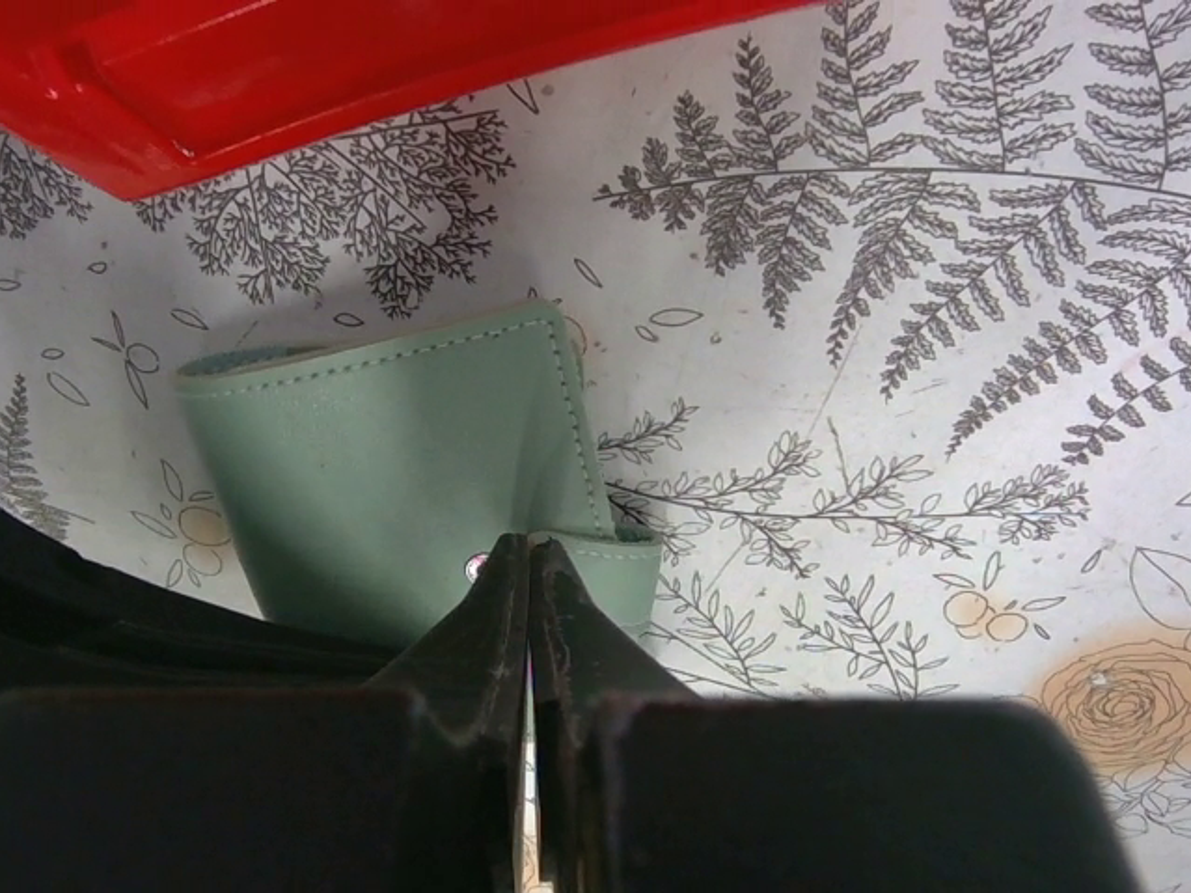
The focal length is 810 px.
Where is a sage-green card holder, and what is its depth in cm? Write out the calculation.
Pixel: (394, 448)
Opposite edges: (230, 525), (598, 464)
Size in pixels = sqrt((598 - 230)^2 + (525 - 464)^2) = 373 px
Real size: about 7.6 cm
Depth = focal length * real size / size in pixels = 810 * 7.6 / 373 = 16.5 cm
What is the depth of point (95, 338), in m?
0.164
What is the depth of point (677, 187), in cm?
13.7
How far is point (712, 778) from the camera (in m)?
0.031
